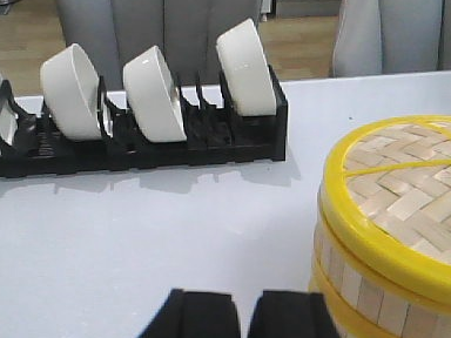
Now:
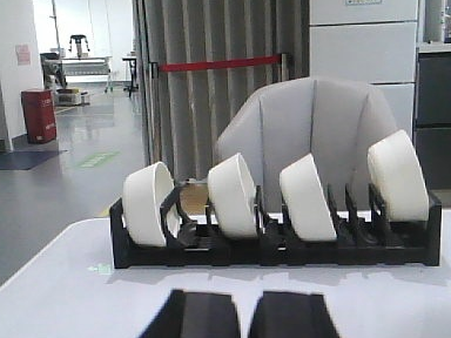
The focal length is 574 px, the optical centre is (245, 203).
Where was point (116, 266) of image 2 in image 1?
out of view
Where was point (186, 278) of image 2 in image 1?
[29, 192]
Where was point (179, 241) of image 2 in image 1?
[15, 147]
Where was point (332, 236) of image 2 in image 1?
[182, 138]
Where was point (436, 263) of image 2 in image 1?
[282, 158]
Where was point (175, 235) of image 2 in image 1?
[10, 140]
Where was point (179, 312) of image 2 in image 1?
on the gripper
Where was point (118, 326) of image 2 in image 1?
out of view
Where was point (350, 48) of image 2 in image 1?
out of view
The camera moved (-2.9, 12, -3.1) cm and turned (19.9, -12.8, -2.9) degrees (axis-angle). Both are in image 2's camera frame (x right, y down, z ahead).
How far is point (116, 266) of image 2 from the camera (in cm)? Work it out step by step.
In image 1: out of view, so can't triangulate
Estimated depth ~ 72.4 cm
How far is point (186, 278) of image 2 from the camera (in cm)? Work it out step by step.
In image 1: (29, 192)
Lens distortion: small
With the camera's turn undone = (29, 192) rotated by (-19.9, 12.8, 2.9) degrees = (156, 386)
Parallax in y = 386 - 278 = 108 px
Pixels from centre = 386 - 203 = 183 px
Depth = (focal length * move down - pixels from centre * move ahead) / parallax = (574 * 12 - 183 * (-3.1)) / 108 = (6888 - (-567.3)) / 108 = 7455.3 / 108 = 69.0 cm
